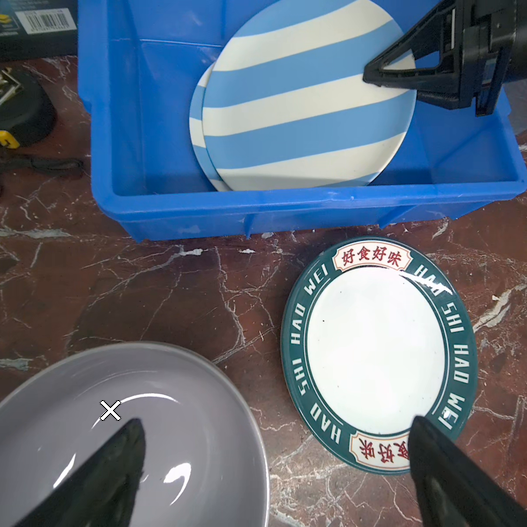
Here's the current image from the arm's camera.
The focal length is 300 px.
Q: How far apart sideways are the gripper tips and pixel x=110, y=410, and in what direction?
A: 0.129 metres to the left
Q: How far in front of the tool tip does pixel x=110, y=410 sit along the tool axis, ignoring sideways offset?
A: approx. 0.099 metres
